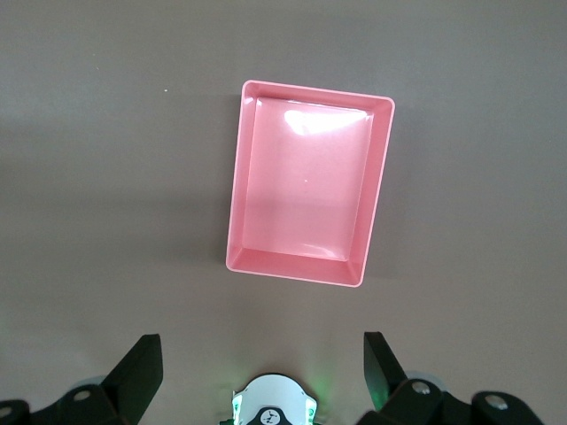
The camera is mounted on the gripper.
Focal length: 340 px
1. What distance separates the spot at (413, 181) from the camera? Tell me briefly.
It's roughly 0.652 m from the lens.
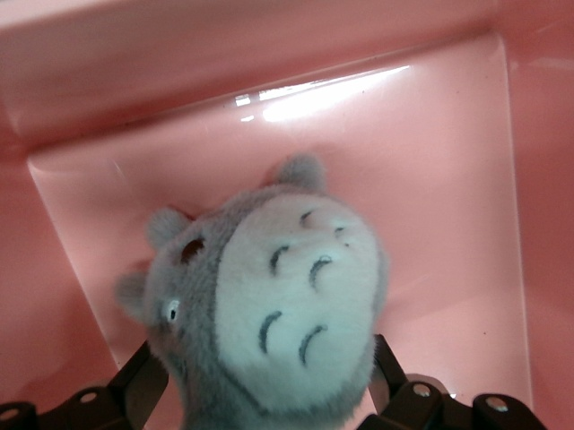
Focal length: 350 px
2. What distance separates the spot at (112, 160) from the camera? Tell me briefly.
It's roughly 0.154 m from the lens.
